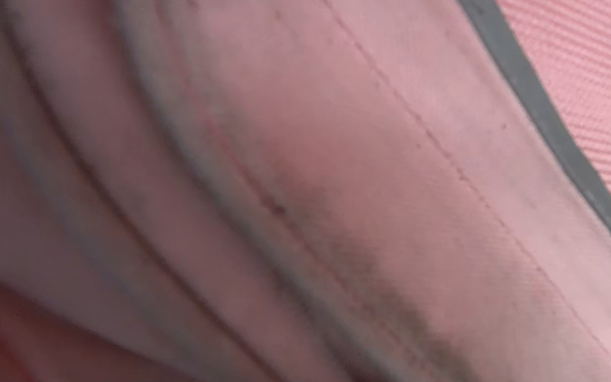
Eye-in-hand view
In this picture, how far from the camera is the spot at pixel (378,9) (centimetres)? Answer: 6.2 centimetres.
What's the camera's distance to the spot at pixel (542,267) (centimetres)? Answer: 7.2 centimetres.
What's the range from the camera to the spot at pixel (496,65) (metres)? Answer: 0.068 metres.
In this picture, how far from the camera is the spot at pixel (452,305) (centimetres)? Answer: 6.9 centimetres.
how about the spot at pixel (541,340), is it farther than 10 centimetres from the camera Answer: No.
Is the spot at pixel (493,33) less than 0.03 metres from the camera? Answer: No.
